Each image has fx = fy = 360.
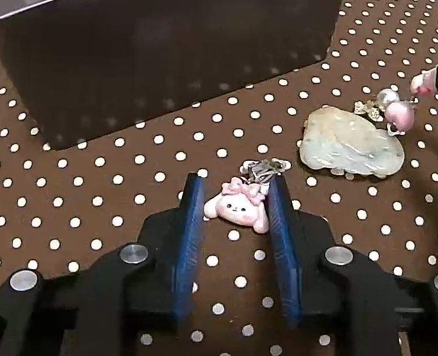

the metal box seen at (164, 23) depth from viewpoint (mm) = 108
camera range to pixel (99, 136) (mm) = 145
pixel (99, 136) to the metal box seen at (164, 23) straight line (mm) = 59
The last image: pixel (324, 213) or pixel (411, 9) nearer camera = pixel (324, 213)
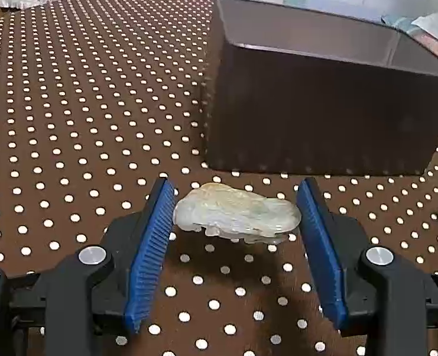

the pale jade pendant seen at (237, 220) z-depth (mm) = 120
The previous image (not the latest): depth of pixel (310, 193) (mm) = 135
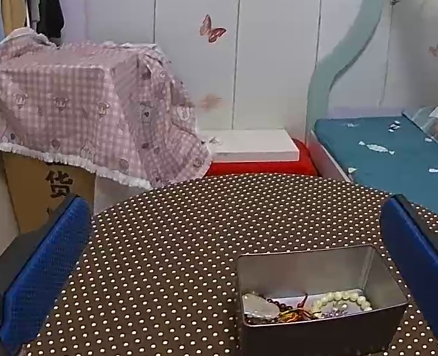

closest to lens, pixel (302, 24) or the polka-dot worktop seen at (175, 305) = polka-dot worktop seen at (175, 305)
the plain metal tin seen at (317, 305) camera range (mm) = 350
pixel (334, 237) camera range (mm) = 475
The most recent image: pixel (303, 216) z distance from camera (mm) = 524
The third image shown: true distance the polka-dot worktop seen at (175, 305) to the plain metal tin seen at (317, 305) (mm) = 145
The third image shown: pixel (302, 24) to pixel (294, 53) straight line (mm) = 149
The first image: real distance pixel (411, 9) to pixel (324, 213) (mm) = 159
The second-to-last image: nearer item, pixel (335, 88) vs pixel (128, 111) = pixel (335, 88)
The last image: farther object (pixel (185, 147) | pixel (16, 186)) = pixel (185, 147)
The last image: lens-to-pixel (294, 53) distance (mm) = 1629
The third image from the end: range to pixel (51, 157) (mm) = 140
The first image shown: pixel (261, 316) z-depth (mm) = 114
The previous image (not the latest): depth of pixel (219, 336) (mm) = 118
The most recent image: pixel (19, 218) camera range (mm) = 1195
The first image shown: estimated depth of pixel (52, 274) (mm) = 118
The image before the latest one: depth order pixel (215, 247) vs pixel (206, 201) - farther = pixel (215, 247)
